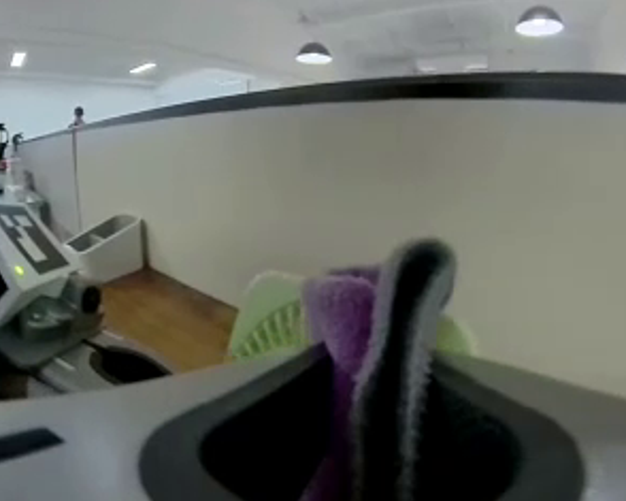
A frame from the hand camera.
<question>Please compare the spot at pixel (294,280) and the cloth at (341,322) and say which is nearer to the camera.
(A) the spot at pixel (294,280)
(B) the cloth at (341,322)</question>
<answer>B</answer>
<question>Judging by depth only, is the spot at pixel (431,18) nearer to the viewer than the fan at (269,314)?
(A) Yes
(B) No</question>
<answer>B</answer>
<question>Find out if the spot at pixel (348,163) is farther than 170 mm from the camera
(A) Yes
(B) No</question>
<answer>A</answer>
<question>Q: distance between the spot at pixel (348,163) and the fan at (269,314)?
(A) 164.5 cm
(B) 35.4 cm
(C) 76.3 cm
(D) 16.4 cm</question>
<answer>D</answer>
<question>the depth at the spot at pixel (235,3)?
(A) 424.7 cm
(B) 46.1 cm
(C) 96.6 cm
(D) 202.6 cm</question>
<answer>A</answer>
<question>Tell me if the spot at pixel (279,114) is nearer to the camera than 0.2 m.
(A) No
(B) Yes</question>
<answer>A</answer>
